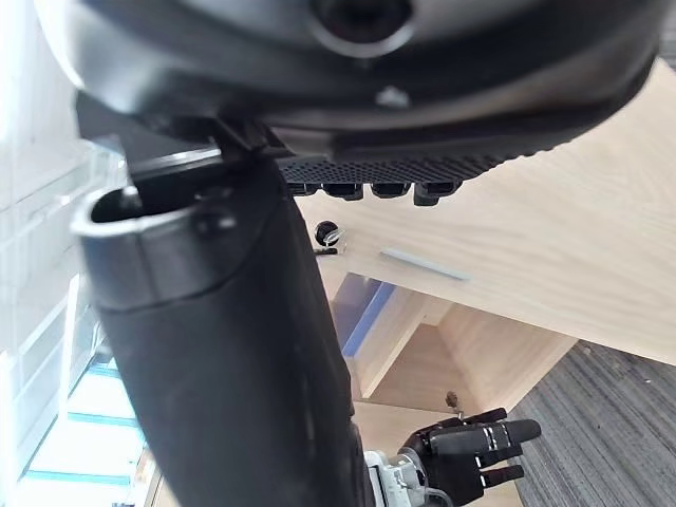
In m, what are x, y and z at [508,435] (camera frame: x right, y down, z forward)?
(0.201, 0.217, 0.391)

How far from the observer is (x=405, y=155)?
0.218ft

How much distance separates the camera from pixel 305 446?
64 mm

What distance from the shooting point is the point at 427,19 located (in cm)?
4.1

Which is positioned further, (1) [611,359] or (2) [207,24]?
(1) [611,359]

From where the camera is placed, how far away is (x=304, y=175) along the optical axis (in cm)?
9.2

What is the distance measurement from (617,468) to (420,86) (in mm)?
981

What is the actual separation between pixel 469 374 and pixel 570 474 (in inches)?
13.41

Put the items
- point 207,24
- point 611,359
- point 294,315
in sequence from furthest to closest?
point 611,359 → point 294,315 → point 207,24

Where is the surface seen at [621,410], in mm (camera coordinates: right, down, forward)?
(617, 338, 703)

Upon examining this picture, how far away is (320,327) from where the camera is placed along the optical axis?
7.0 centimetres

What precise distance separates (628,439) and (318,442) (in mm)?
935

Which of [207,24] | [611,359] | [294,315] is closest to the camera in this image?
[207,24]

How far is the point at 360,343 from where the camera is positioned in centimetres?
82.9

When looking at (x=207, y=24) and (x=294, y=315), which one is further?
(x=294, y=315)

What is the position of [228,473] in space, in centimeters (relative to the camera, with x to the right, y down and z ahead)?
(-2.1, 3.9, 5.7)

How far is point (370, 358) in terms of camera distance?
2.549 feet

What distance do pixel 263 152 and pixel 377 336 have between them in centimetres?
74.3

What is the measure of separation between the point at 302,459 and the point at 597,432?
96.3 centimetres

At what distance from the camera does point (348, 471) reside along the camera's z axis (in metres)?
0.078

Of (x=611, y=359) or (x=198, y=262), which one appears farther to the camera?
(x=611, y=359)

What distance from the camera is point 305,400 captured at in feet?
0.211
